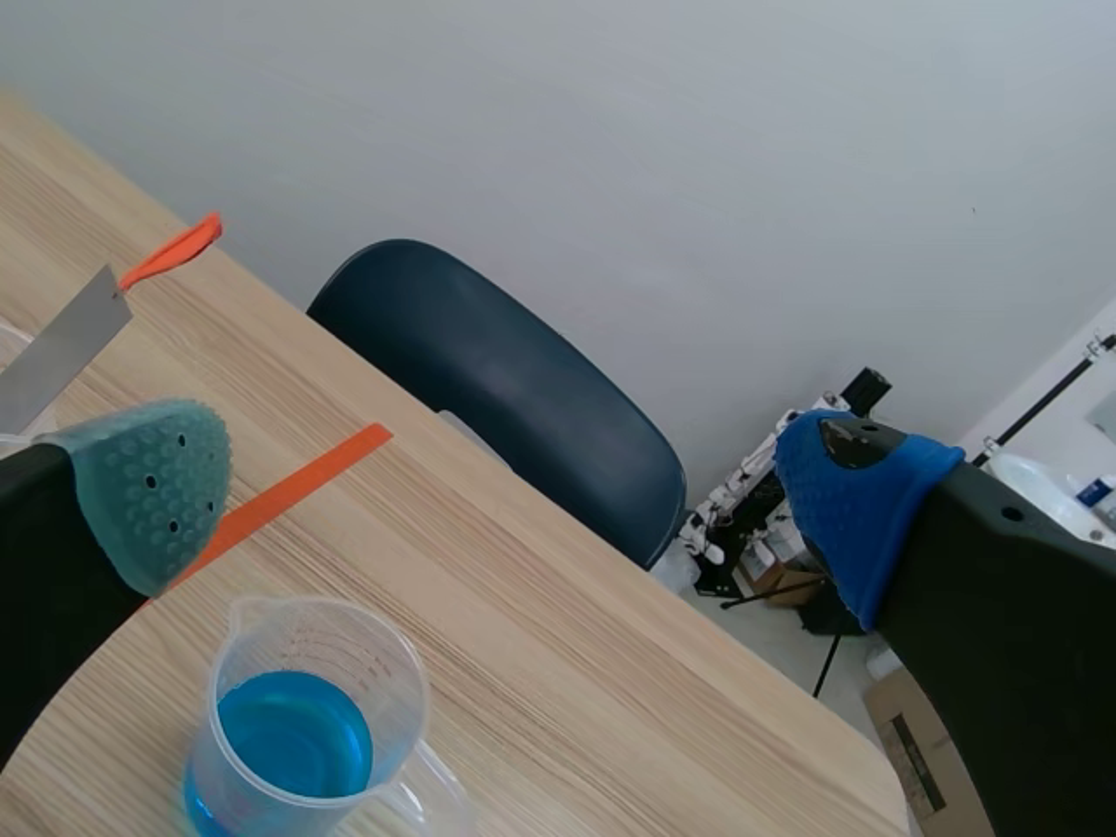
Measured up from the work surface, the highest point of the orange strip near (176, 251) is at 18.5 centimetres.
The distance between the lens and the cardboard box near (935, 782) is 173.7 centimetres.
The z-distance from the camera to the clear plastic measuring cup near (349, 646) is 32.7 centimetres.
